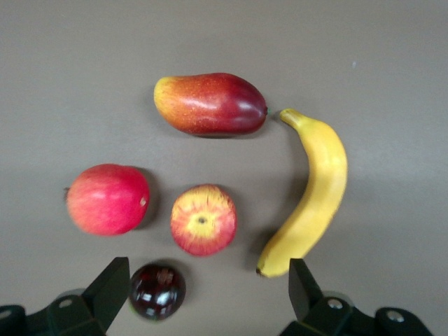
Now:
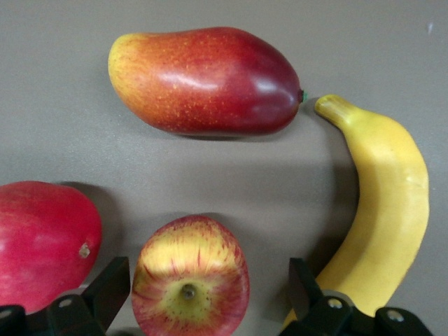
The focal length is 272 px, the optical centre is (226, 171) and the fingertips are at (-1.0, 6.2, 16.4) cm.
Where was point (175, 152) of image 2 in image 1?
[192, 146]
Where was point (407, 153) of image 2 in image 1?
[333, 144]
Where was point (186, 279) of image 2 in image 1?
[201, 212]
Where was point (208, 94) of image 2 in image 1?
[211, 112]
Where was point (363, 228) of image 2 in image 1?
[309, 190]
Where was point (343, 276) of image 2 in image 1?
[295, 219]
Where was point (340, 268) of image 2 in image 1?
[294, 214]
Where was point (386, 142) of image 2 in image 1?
[321, 137]
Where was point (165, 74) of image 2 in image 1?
[188, 101]
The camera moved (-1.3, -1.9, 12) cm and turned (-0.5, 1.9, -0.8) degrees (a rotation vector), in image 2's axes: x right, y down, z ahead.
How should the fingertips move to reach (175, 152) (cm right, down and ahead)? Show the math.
Same point in image 1: (192, 146)
Lens distortion: small
Corrected for the turn = (192, 146) rotated by (0.5, -1.9, 0.8) degrees = (183, 143)
Parallax in y = 143 − 152 = -9 px, too small to triangulate
Estimated depth ≈ 20.4 cm
Right of the camera = (x − centre x) × depth ÷ focal length = (175 − 226) × 20.4 ÷ 272 = -3.8 cm
Down from the camera = (y − centre y) × depth ÷ focal length = (152 − 171) × 20.4 ÷ 272 = -1.4 cm
From the fingertips = (right, down, depth) − fingertips = (-3.8, -1.4, 20.4) − (-1.0, 6.2, 16.4) = (-2.8, -7.6, 4.0) cm
Between the fingers? no
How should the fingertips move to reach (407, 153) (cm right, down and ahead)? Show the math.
Same point in image 1: (333, 144)
Lens distortion: small
Corrected for the turn = (333, 144) rotated by (0.5, -1.9, 0.8) degrees = (323, 143)
Parallax in x = 323 − 407 = -84 px
Pixels from centre = 323 − 226 = 97 px
Depth = (focal length × move right − pixels from centre × move ahead) ÷ parallax = (272 × (-1.3) − 97 × 12) ÷ (-84) = (-353.6 − 1164) ÷ (-84) = -1517.6 ÷ (-84) = 18.1 cm
Right of the camera = (x − centre x) × depth ÷ focal length = (407 − 226) × 18.1 ÷ 272 = 12.0 cm
Down from the camera = (y − centre y) × depth ÷ focal length = (153 − 171) × 18.1 ÷ 272 = -1.2 cm
From the fingertips = (right, down, depth) − fingertips = (12.0, -1.2, 18.1) − (-1.0, 6.2, 16.4) = (13.0, -7.4, 1.7) cm
Between the fingers? no
